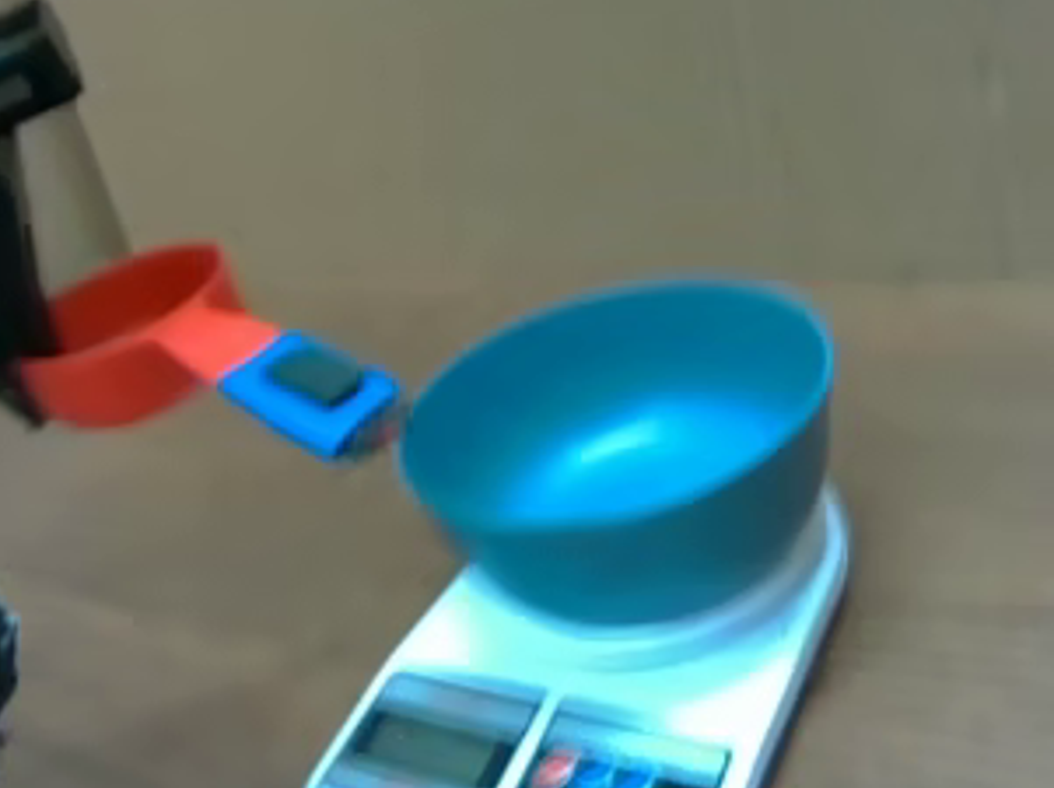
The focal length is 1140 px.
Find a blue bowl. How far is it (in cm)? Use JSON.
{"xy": [618, 443], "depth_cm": 49.7}
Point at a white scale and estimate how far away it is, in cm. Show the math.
Location: (555, 744)
Opposite edges: (310, 778), (806, 671)
Apparent size = sqrt((806 - 310)**2 + (778 - 671)**2) = 507 px
Actual size ~ 17.8 cm
Depth = focal length * actual size / apparent size = 1140 * 17.8 / 507 = 40.0 cm
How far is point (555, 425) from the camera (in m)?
0.50
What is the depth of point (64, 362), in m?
0.29
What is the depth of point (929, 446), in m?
0.52
